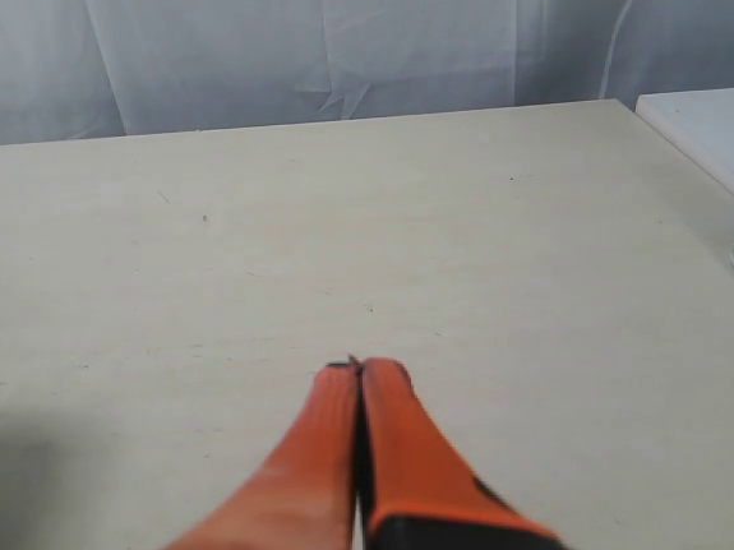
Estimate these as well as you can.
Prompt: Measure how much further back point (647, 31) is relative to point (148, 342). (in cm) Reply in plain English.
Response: Looks like 31.1cm.

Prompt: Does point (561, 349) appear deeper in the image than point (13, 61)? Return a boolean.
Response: false

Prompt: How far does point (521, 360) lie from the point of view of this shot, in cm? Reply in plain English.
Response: Approximately 39.0cm.

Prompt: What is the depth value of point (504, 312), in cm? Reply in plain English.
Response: I'd estimate 42.6cm.

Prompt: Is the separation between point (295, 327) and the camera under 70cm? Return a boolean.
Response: true

